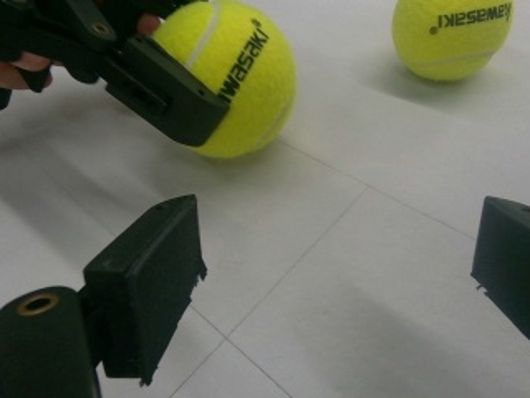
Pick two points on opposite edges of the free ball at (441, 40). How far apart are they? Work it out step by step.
Actual size ≈ 6.0 cm
Endpoints: (393, 40), (504, 40)
Size in the image = 504 − 393 = 111 px
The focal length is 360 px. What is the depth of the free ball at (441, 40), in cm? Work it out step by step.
Distance from the camera = focal length × actual size ÷ size in the image = 360 × 6.0 ÷ 111 = 19.5 cm
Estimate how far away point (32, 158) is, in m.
0.197
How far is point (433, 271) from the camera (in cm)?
14.2
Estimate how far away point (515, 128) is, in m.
0.198
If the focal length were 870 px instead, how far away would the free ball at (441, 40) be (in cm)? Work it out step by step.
Distance from the camera = focal length × actual size ÷ size in the image = 870 × 6.0 ÷ 111 = 47.0 cm
